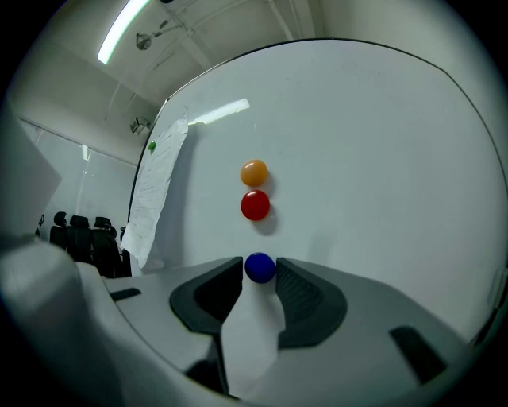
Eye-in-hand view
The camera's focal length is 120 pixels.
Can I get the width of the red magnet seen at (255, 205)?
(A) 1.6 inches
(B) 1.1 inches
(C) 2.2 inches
(B)
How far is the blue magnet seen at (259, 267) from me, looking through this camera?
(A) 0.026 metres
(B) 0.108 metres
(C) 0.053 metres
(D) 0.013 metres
(B)
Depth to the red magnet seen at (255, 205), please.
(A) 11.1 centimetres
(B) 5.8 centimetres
(A)
